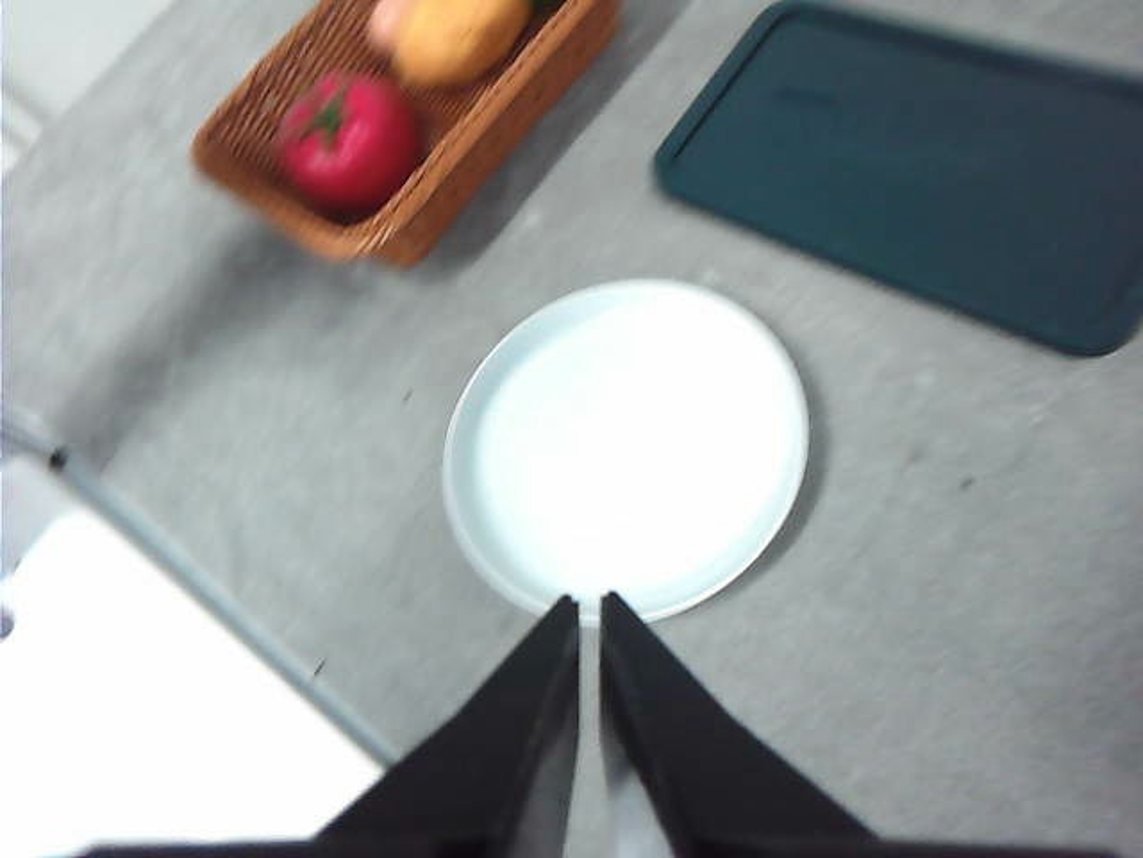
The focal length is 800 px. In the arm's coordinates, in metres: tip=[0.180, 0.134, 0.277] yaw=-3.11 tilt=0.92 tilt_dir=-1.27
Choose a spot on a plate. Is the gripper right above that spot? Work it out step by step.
Plate: at (629, 438)
Spot straight below the gripper: (781, 780)
Error right in the image ≈ -0.058 m
Error up in the image ≈ 0.161 m
Image right, in the arm's axes = (cos(yaw), sin(yaw)) = (cos(-3.11), sin(-3.11)) = (-1.000, -0.032)
Image up, in the arm's axes = (-sin(yaw), cos(yaw)) = (0.032, -1.000)
Move = error right · image right + error up · image up = -0.058 · (-1.000, -0.032) + 0.161 · (0.032, -1.000) = (0.063, -0.159) m
Target = tip + move = (0.180, 0.134) + (0.063, -0.159) = (0.243, -0.025) m
Distance to move = √(0.063² + (-0.159)²) = 0.171 m
Lined up (within 0.02 m)? 0.171 ≥ 0.02, so no
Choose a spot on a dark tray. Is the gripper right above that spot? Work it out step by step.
Dark tray: at (958, 170)
Spot straight below the gripper: (781, 780)
Error right in the image ≈ 0.123 m
Error up in the image ≈ 0.289 m
Image right, in the arm's axes = (cos(yaw), sin(yaw)) = (cos(-3.11), sin(-3.11)) = (-1.000, -0.032)
Image up, in the arm's axes = (-sin(yaw), cos(yaw)) = (0.032, -1.000)
Move = error right · image right + error up · image up = 0.123 · (-1.000, -0.032) + 0.289 · (0.032, -1.000) = (-0.114, -0.293) m
Target = tip + move = (0.180, 0.134) + (-0.114, -0.293) = (0.066, -0.159) m
Distance to move = √((-0.114)² + (-0.293)²) = 0.314 m
Lined up (within 0.02 m)? 0.314 ≥ 0.02, so no
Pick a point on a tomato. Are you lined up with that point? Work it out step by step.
Tomato: at (347, 138)
Spot straight below the gripper: (781, 780)
Error right in the image ≈ -0.209 m
Error up in the image ≈ 0.350 m
Image right, in the arm's axes = (cos(yaw), sin(yaw)) = (cos(-3.11), sin(-3.11)) = (-1.000, -0.032)
Image up, in the arm's axes = (-sin(yaw), cos(yaw)) = (0.032, -1.000)
Move = error right · image right + error up · image up = -0.209 · (-1.000, -0.032) + 0.350 · (0.032, -1.000) = (0.220, -0.343) m
Target = tip + move = (0.180, 0.134) + (0.220, -0.343) = (0.400, -0.209) m
Distance to move = √(0.220² + (-0.343)²) = 0.407 m
Lined up (within 0.02 m)? 0.407 ≥ 0.02, so no
